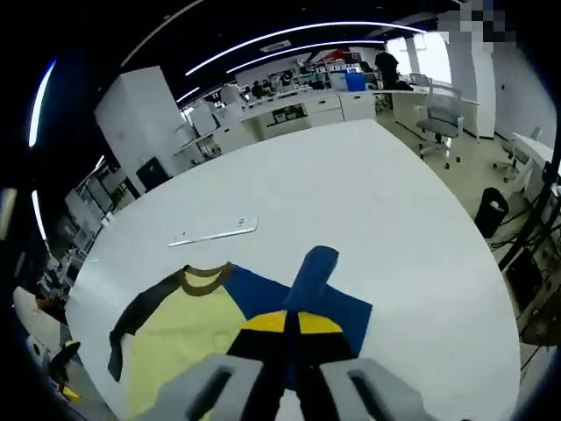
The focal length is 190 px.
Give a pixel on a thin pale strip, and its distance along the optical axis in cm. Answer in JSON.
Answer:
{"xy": [215, 232], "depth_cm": 42.9}

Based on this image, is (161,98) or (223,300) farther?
(161,98)

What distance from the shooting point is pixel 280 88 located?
14.123 ft

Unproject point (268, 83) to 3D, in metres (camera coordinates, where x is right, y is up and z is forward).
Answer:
(-0.612, 4.363, 4.410)

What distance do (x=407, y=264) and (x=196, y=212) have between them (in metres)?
0.573

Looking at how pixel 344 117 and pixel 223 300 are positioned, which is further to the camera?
pixel 344 117

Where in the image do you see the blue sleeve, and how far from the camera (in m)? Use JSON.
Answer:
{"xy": [314, 267], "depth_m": 0.135}

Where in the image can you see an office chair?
(443, 114)

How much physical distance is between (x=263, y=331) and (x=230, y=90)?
4.391 metres

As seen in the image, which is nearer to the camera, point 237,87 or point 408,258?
point 408,258

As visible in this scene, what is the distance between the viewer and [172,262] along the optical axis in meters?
0.403

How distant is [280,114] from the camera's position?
12.785ft

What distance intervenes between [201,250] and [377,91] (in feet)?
7.397

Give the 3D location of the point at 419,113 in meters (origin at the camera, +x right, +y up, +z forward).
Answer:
(1.511, 1.296, 1.430)

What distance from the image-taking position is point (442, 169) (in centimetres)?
133.9

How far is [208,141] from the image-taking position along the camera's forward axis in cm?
324.6

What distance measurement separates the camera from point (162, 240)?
495 millimetres

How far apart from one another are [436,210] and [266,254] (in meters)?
0.346

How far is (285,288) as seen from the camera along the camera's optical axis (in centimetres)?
26.9

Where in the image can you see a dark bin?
(491, 210)

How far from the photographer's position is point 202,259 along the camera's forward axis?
0.377 metres
